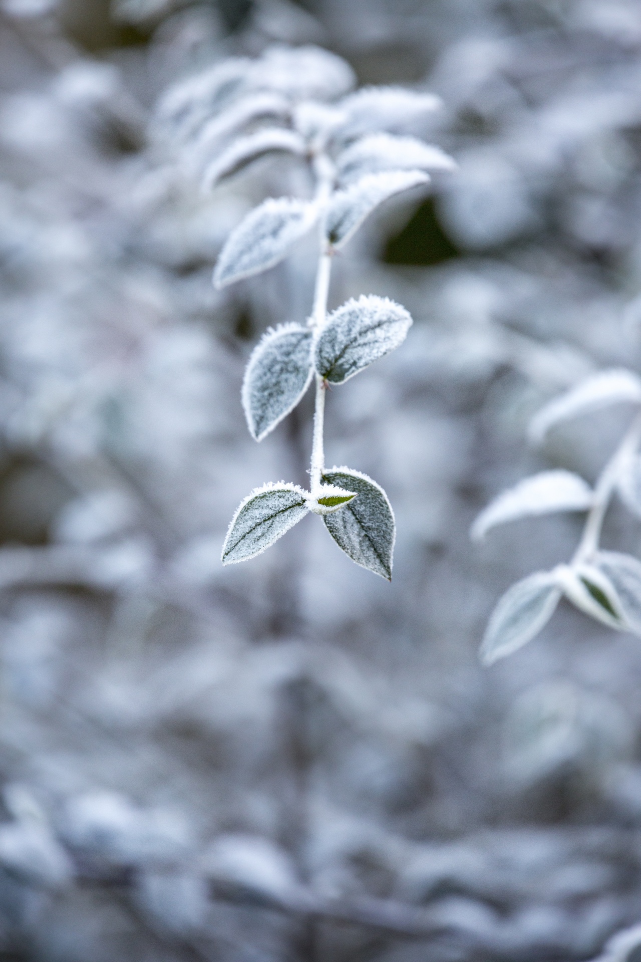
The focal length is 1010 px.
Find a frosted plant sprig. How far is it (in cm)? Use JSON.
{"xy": [337, 208], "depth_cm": 21.0}
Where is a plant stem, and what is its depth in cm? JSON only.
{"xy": [320, 315], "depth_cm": 20.2}
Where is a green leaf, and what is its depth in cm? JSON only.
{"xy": [276, 377], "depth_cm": 20.0}
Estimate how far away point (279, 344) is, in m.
0.20
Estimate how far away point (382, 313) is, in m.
0.20
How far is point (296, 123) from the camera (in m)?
0.24
